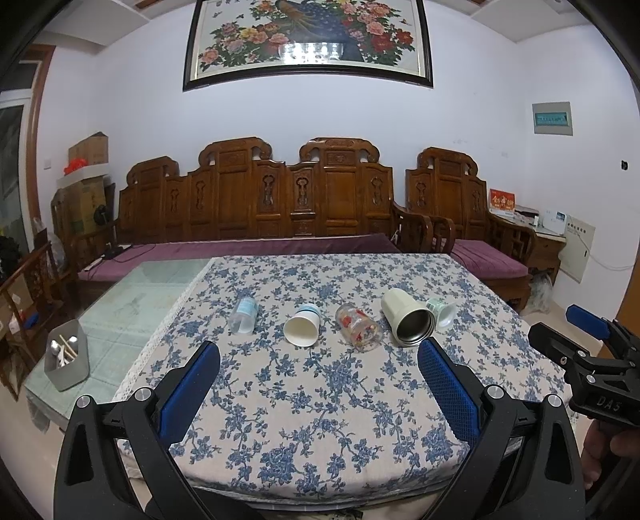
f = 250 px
Question: What is the distance between the camera and pixel [144, 310]?
Answer: 0.58 metres

Question: How much more depth does pixel [299, 429] have than pixel [427, 354]?
Answer: 0.21 metres

Question: At what distance from the camera does pixel [199, 445] appear?
Answer: 0.26 metres

Question: Along the viewing direction, how far away is pixel [267, 452]?
Answer: 0.27 metres

Question: Find the distance between pixel [361, 423] and the camera.
Answer: 0.32 metres

Question: Could you work out the distance between pixel [267, 452] and pixel [299, 429]?
Answer: 0.06 metres

Question: Would you say pixel [192, 433] sits under 0.55 metres away from the camera?
Answer: yes

